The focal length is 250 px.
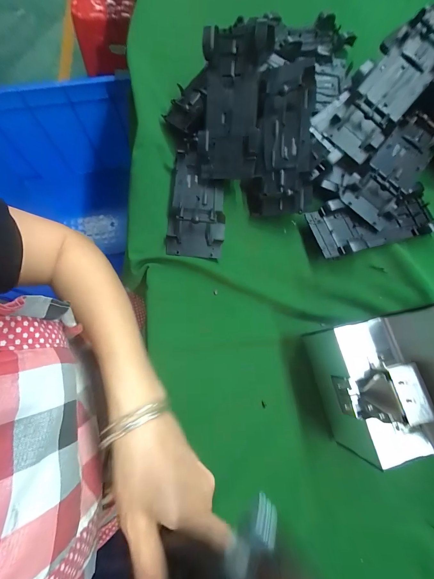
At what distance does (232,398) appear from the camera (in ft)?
0.974

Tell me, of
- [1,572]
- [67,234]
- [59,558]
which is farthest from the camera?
[67,234]

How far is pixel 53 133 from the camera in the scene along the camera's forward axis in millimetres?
752

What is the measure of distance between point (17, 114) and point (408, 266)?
100.9cm

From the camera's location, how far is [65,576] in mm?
169

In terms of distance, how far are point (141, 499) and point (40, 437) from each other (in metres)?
0.081

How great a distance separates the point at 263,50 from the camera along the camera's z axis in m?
0.330

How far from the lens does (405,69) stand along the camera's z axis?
0.334 m

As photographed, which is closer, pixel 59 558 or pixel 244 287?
pixel 59 558

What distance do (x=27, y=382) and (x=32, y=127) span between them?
0.885 metres

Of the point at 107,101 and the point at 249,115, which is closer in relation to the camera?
the point at 249,115

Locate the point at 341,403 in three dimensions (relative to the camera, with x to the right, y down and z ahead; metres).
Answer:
(0.124, 0.113, 0.244)

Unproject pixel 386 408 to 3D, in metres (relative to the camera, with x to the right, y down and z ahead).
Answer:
(0.145, 0.102, 0.211)

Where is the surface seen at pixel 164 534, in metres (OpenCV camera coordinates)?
(-0.037, 0.174, 0.175)

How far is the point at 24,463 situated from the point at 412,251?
481 millimetres

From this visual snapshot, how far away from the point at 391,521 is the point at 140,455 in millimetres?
303

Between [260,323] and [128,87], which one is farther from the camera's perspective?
[128,87]

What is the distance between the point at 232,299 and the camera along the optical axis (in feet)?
1.056

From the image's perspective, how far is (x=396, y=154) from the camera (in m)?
0.351

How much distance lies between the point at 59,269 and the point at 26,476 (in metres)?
0.166

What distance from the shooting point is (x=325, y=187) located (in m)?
0.347

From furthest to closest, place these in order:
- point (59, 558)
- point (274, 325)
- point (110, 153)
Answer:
point (110, 153)
point (274, 325)
point (59, 558)

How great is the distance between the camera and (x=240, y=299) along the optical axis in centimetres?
32.1
